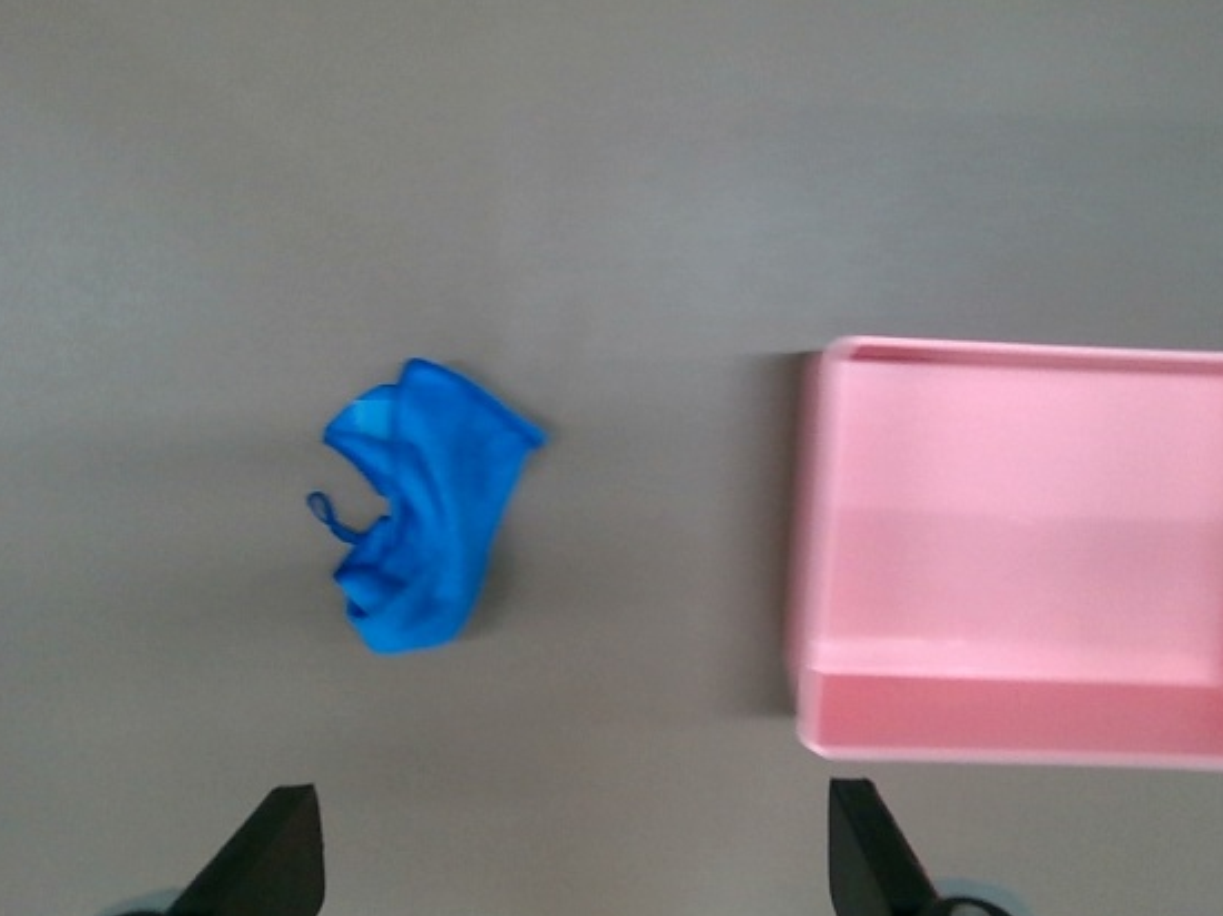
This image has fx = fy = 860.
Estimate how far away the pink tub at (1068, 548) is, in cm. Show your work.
Physical span ≈ 25.5 cm
Edges: (1062, 760), (1073, 349)
Span in pixels = sqrt((1073 - 1062)^2 + (760 - 349)^2) = 411 px
Distance from the camera = focal length * physical span / span in pixels = 860 * 25.5 / 411 = 53.4 cm
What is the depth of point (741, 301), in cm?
55.2
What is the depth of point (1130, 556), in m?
0.575
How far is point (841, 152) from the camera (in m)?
0.535
